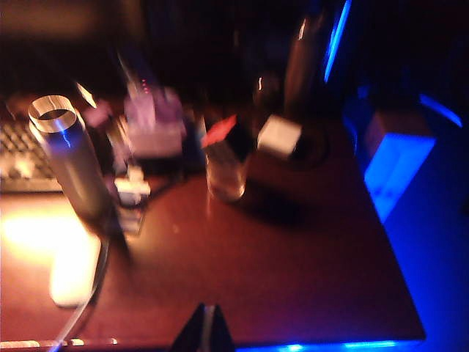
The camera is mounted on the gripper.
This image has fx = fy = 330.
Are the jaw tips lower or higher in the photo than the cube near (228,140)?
The jaw tips are lower in the photo.
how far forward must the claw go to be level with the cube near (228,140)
Around 43.0 cm to go.
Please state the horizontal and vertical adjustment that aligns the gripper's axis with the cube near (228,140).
Move 1.5 cm left and 12.8 cm down.
